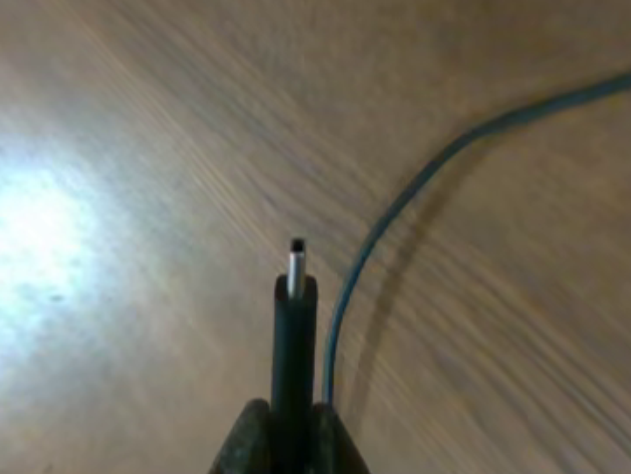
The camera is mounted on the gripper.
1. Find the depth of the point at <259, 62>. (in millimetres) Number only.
232
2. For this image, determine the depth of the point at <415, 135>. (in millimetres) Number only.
208
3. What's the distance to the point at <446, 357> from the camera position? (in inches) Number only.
7.8
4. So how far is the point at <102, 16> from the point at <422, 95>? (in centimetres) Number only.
15.9
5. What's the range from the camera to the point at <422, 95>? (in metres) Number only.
0.208
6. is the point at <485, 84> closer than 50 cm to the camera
yes
